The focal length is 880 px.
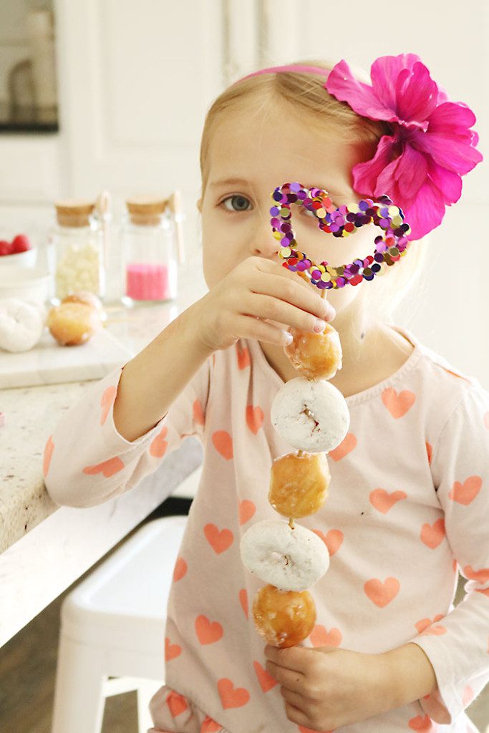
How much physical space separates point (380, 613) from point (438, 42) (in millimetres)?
1914

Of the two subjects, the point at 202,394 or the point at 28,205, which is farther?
the point at 28,205

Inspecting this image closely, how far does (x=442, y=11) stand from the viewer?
7.84 feet

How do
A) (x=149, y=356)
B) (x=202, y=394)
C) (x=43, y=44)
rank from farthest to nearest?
(x=43, y=44)
(x=202, y=394)
(x=149, y=356)

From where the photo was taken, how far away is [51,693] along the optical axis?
2008 millimetres

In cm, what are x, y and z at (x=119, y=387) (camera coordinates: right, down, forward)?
(-12, 2, 83)

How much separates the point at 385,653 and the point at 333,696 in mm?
85

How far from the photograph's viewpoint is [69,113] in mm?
2822

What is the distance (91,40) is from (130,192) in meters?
0.47

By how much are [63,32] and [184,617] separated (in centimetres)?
225

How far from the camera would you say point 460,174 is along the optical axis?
80 cm

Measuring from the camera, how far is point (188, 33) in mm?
2621

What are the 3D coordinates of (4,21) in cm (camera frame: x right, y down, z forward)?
(-78, -113, 289)

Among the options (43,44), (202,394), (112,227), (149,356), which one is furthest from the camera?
(43,44)

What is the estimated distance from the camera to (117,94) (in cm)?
276

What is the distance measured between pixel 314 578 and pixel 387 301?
14.8 inches

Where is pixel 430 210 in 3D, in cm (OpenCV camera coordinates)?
(17, -14, 81)

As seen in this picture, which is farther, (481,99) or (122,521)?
(481,99)

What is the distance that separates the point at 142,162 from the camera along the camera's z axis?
2.78m

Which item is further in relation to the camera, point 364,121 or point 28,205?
point 28,205

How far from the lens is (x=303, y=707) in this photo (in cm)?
83

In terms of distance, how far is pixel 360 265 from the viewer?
633mm

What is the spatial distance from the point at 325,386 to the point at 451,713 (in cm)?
41
